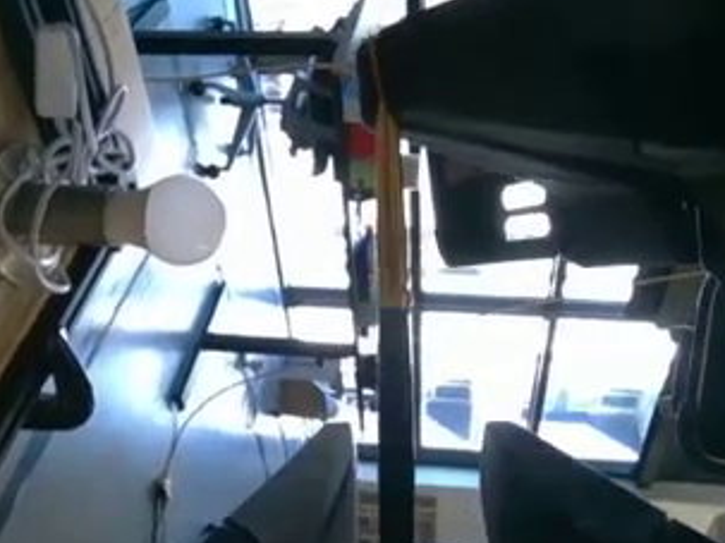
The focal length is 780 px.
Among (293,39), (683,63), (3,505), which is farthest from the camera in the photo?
(293,39)

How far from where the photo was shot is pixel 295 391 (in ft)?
15.165

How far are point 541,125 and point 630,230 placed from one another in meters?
0.051

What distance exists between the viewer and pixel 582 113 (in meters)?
0.103

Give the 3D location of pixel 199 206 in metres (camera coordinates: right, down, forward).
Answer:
(-0.103, -0.041, 0.494)

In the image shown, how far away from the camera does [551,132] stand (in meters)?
0.103

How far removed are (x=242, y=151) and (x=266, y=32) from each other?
125.3 centimetres

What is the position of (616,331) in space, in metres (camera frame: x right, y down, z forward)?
(1.560, 0.370, 4.754)

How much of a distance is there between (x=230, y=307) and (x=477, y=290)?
165.9 centimetres

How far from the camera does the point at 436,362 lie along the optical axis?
4984mm

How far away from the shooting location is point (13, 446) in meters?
0.512

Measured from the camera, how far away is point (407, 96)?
0.100 meters

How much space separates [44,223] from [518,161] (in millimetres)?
442

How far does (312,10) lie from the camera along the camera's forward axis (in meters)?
3.578

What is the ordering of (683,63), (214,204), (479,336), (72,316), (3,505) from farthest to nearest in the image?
(479,336) > (3,505) > (72,316) > (214,204) > (683,63)

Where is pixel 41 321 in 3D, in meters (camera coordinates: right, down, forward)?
(-0.228, 0.036, 0.548)

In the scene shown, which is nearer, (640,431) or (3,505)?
(3,505)

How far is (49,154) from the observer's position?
1.664 feet

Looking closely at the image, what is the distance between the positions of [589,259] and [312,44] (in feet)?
7.786

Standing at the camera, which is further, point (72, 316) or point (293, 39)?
point (293, 39)

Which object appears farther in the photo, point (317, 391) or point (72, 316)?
point (317, 391)

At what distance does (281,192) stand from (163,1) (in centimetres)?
141.6

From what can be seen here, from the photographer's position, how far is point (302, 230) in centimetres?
425.4
